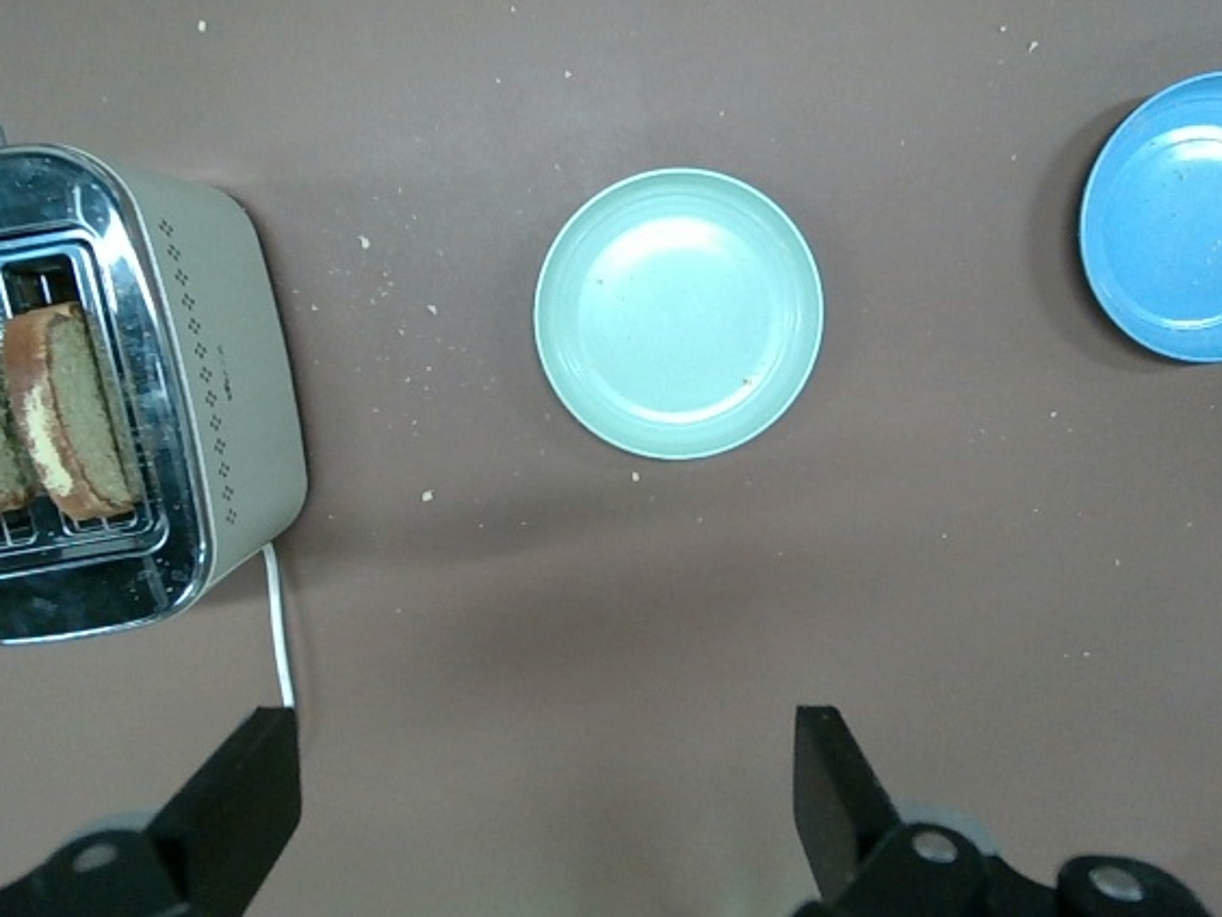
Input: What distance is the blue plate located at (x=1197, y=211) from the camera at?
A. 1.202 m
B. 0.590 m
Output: B
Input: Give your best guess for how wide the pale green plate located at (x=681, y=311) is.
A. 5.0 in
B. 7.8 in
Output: B
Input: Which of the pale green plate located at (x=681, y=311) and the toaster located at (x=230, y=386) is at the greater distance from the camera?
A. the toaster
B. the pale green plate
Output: B
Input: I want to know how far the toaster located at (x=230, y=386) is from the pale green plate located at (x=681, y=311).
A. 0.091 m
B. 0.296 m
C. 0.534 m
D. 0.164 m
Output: B
